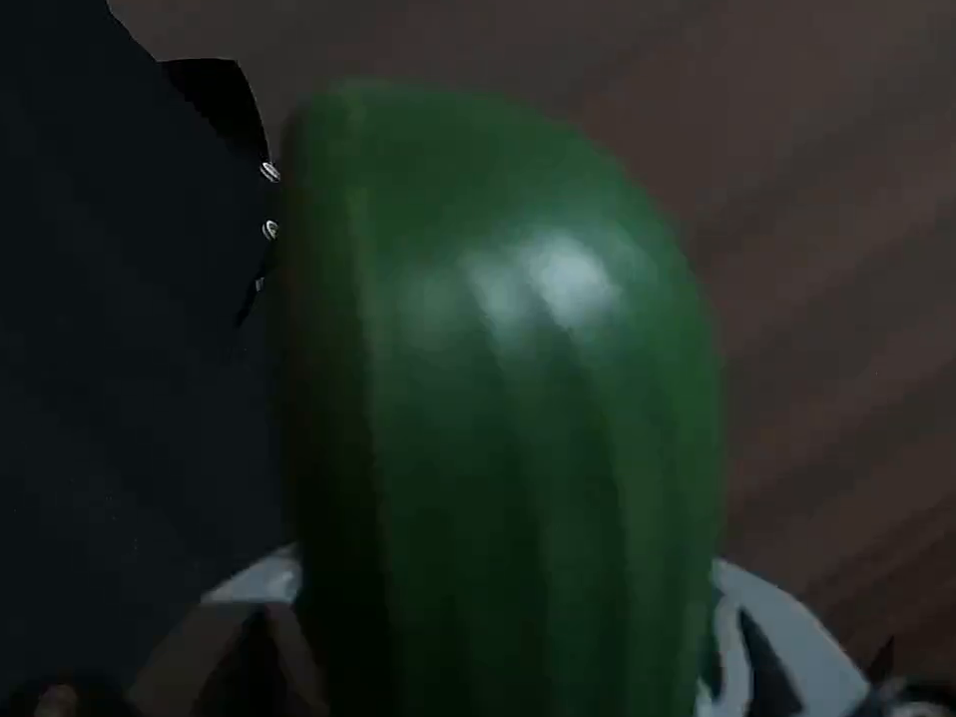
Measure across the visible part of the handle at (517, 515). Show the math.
Real size ≈ 3.4 cm
Edges: (295, 541), (725, 491)
Apparent size = sqrt((725 - 295)^2 + (541 - 491)^2) = 433 px
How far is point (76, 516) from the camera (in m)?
0.204
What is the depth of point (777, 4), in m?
1.035
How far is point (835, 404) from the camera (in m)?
1.205
